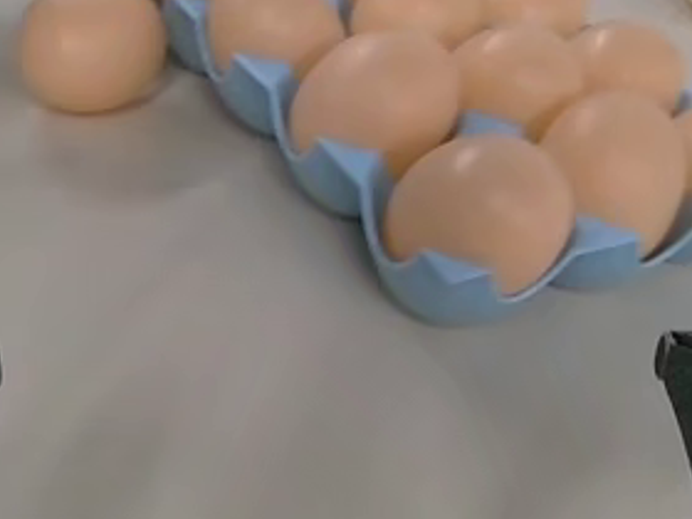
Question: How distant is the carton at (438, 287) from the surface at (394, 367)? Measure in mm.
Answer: 24 mm

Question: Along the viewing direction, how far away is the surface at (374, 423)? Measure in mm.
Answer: 215 mm

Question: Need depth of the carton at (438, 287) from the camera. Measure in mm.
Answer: 221 mm

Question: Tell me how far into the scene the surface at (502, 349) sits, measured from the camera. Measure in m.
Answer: 0.246 m

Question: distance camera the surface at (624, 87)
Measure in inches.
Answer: 11.7 in

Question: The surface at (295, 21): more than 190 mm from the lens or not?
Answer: yes

